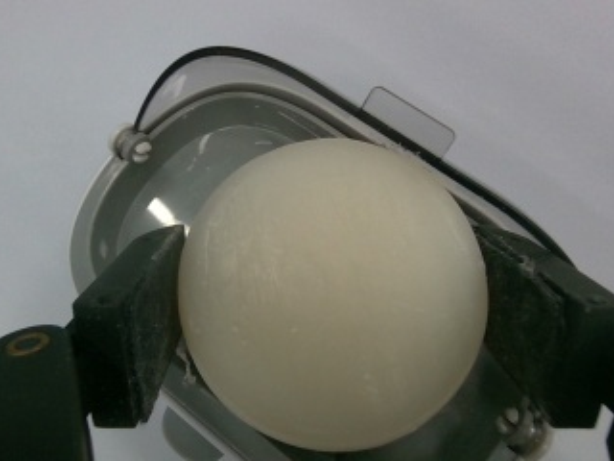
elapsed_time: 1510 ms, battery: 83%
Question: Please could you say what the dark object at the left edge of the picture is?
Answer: A gripper jaw

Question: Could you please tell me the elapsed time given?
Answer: 1510 ms

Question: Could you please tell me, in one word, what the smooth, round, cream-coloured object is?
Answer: Ball

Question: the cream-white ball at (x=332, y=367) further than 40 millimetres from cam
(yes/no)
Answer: yes

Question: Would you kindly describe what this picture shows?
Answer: A gripper's two dark jaws hold a pale ball above a grey container with a clear lid, which rests on a plain, light surface.

